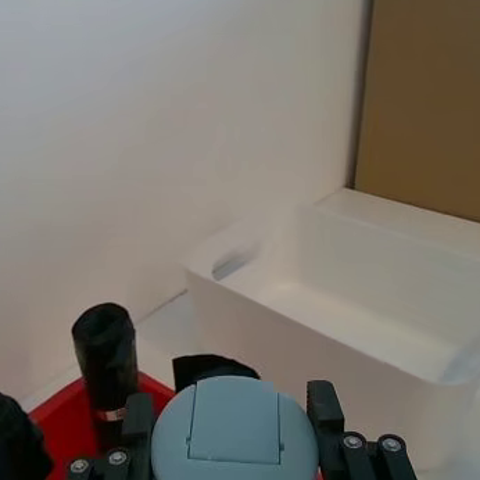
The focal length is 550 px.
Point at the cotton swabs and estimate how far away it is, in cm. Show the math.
Position in the image: (230, 452)
Endpoints: (151, 458), (315, 444)
Span in the image = √((315 − 151)² + (458 − 444)²) = 165 px
Physical span ≈ 4.8 cm
Depth = focal length × physical span ÷ span in the image = 550 × 4.8 ÷ 165 = 16.0 cm
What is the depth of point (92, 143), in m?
0.531
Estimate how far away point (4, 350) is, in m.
0.517
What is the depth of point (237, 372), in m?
0.345
